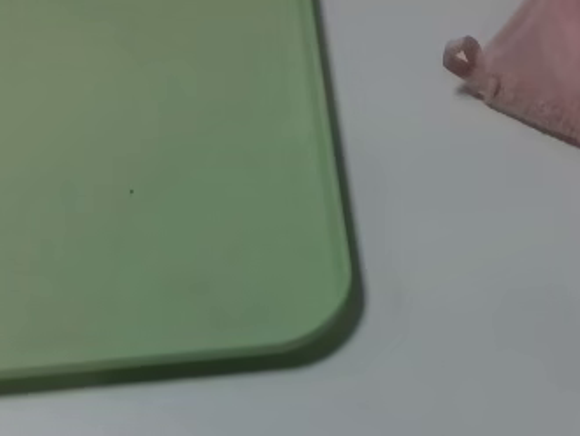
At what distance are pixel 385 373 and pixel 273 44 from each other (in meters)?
0.167

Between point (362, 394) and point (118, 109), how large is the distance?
16.5 cm

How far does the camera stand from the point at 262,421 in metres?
0.373

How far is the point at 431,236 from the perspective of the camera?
0.418 metres

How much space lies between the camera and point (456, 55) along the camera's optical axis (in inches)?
18.29

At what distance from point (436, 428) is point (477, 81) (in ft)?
0.539

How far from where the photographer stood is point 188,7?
0.491 m

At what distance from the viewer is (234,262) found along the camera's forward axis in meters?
0.408

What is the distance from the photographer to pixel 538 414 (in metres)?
0.372

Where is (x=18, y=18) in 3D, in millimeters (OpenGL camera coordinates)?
(-121, 88, -488)

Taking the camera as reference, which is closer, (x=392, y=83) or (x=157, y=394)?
(x=157, y=394)

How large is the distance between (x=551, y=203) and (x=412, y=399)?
10.6cm

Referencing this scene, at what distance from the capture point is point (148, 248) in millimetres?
413

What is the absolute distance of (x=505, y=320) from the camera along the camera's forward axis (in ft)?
1.295

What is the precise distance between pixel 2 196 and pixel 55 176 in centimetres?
2.2

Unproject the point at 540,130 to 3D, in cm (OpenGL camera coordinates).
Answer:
(10.4, 3.6, -44.8)

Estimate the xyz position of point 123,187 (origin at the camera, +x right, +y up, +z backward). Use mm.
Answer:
(-67, 12, -432)

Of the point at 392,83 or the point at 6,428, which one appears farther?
the point at 392,83

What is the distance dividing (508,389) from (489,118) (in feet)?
0.419

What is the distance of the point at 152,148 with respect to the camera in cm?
44.3
